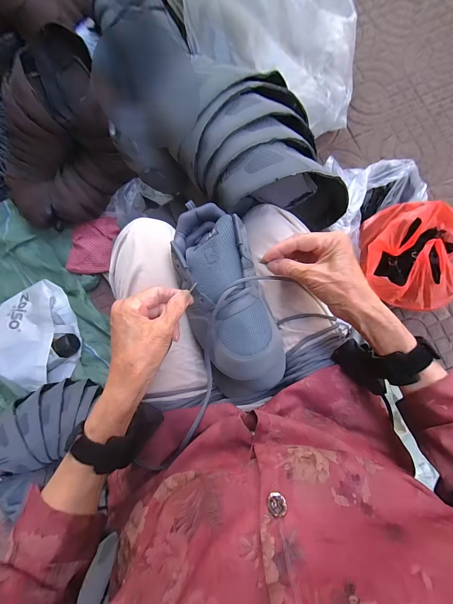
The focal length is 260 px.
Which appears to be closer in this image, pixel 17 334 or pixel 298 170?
pixel 298 170

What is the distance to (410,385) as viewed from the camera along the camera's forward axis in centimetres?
27.6

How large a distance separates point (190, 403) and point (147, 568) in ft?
0.59

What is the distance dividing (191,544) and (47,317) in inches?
29.18

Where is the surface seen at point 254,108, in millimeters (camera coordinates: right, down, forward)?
(37, -255, 350)

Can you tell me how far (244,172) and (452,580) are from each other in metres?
0.41

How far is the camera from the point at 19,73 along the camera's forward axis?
2.022ft

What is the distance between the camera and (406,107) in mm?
820

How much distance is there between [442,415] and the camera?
0.842 ft

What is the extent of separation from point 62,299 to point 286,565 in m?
0.82

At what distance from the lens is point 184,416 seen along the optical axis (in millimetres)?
335

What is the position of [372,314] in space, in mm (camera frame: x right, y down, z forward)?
(151, 13, 274)

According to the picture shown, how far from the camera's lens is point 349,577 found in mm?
152

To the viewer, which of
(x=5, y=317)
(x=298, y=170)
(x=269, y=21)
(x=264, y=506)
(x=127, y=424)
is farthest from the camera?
(x=5, y=317)

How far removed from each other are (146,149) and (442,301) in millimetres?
723

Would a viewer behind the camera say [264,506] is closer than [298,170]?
Yes

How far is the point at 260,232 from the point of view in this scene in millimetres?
395

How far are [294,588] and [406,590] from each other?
6.0cm

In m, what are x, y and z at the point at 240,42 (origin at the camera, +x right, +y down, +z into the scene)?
(0.036, -0.660, 0.672)

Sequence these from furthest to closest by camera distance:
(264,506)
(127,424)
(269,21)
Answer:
(269,21) > (127,424) > (264,506)

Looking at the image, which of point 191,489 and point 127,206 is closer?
point 191,489

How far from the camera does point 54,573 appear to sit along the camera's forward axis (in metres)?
0.22

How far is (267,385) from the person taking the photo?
338mm
